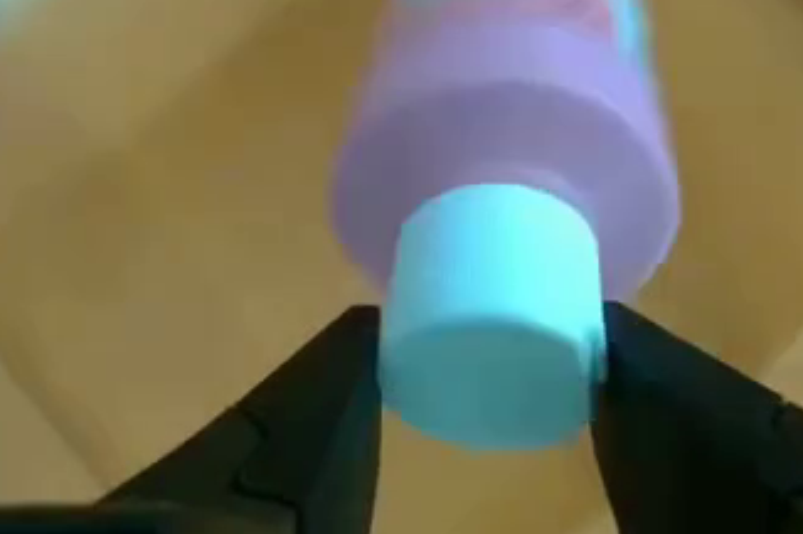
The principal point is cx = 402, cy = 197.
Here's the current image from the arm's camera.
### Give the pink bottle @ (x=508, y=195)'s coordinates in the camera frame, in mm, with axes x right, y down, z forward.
(11, 0, 98)

